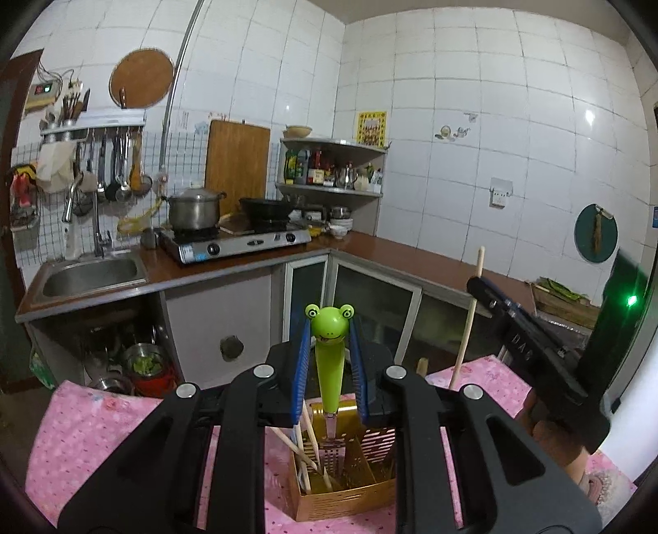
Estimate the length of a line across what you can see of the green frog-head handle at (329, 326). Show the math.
True size ≈ 1.8 cm
Edge pixels: (329, 306), (329, 344)
Size in pixels = 344 - 306 = 38 px
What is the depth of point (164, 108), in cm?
93.6
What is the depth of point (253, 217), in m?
1.277
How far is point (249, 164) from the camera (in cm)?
145.3
